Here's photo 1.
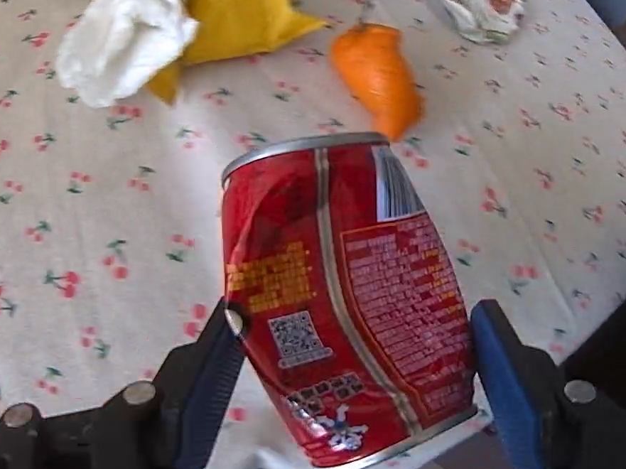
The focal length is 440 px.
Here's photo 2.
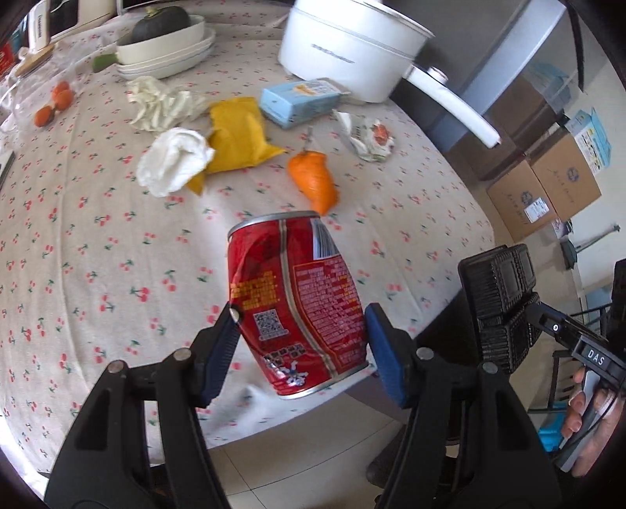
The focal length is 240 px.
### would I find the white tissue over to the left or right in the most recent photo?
left

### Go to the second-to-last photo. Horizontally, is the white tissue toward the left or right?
left

